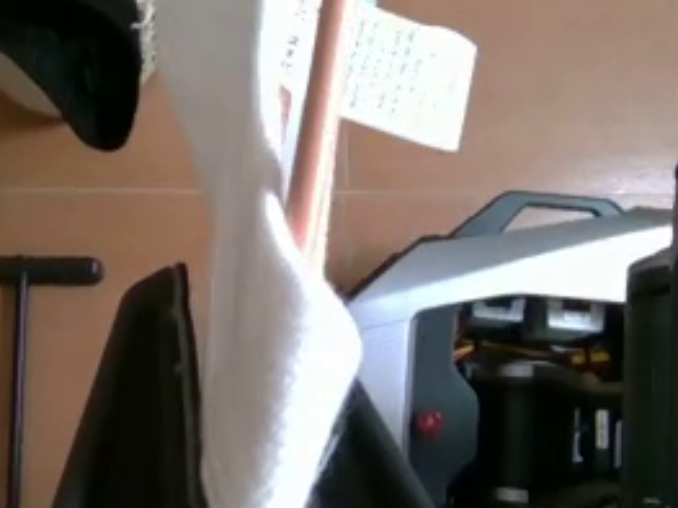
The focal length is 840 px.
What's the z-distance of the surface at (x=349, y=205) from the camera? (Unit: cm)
approximately 130.4 cm
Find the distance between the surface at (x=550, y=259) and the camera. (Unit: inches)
approximately 41.6 in
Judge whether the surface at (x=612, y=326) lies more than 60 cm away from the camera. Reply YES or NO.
YES
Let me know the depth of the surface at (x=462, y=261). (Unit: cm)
approximately 105.3 cm
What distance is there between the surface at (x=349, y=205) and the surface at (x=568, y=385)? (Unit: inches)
approximately 16.8 in
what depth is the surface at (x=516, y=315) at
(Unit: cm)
approximately 114.2 cm
